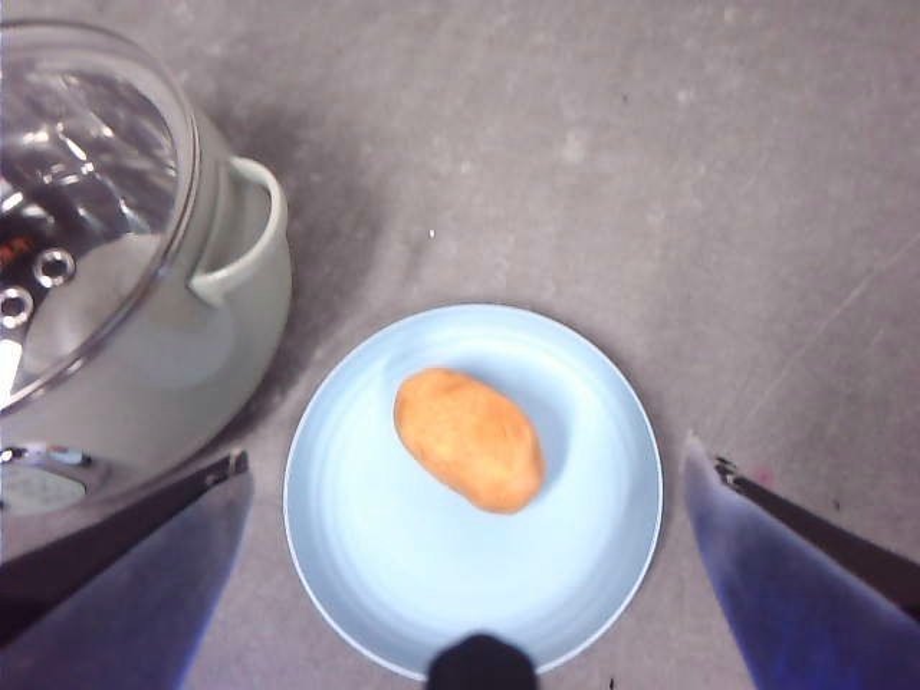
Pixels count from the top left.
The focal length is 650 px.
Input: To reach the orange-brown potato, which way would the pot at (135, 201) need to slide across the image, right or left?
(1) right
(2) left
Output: 1
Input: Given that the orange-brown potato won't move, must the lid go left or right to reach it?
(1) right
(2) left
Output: 1
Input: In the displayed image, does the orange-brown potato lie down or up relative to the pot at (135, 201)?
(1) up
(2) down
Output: 2
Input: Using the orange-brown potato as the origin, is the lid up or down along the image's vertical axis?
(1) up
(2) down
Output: 1
